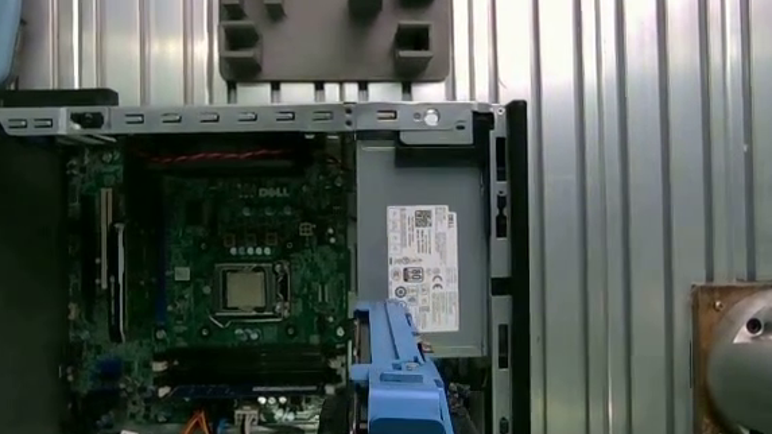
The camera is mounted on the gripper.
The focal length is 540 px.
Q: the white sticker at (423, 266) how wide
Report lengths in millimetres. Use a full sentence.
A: The real-world width of the white sticker at (423, 266) is close to 42 mm.
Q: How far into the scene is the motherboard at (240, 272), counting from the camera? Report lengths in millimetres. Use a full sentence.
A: The motherboard at (240, 272) appears at a camera distance of 460 mm.
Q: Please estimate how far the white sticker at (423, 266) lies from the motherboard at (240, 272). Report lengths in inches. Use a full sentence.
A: The Euclidean distance from the white sticker at (423, 266) to the motherboard at (240, 272) measures 7.7 in.
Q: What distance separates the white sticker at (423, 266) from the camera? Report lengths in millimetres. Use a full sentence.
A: From where the picture was taken, the white sticker at (423, 266) is about 327 mm away.
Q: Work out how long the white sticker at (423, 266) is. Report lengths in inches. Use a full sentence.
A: Measured along its longest side, the white sticker at (423, 266) is about 3.0 in.
